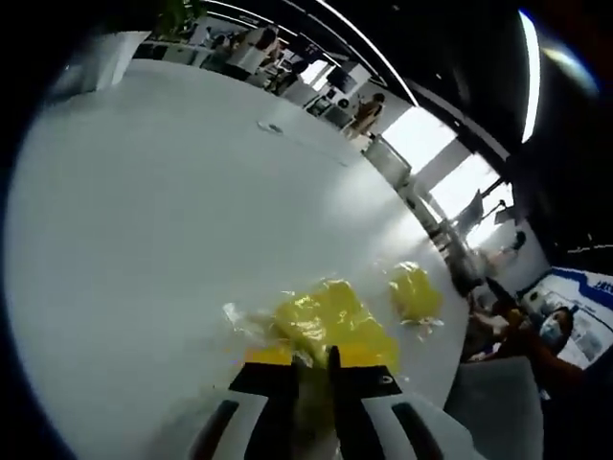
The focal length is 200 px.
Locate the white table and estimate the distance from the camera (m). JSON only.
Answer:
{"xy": [144, 211], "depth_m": 0.113}

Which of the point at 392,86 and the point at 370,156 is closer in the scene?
the point at 370,156

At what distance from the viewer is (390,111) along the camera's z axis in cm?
445.1

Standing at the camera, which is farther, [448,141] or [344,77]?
[448,141]

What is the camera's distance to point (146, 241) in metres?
0.10

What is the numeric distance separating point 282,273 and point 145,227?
120mm

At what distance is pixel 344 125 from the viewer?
258.5 cm

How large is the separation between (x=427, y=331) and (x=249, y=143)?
41.6 centimetres

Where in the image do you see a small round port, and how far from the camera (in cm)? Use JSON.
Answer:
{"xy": [271, 127], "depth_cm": 38.8}

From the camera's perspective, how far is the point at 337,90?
2.76 metres

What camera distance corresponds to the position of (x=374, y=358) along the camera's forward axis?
0.270ft

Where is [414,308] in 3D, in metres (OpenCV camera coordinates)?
(0.129, 0.079, 0.237)

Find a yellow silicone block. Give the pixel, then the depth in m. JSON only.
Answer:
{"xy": [330, 316], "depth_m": 0.122}

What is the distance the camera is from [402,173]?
4.661 ft

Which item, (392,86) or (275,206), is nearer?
(275,206)

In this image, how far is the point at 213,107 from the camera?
285 millimetres

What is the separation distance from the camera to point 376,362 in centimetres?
7.9

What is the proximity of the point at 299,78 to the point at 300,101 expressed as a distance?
0.32 meters

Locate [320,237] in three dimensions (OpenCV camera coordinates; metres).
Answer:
(0.005, -0.013, 0.243)

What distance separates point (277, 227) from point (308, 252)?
0.137 ft
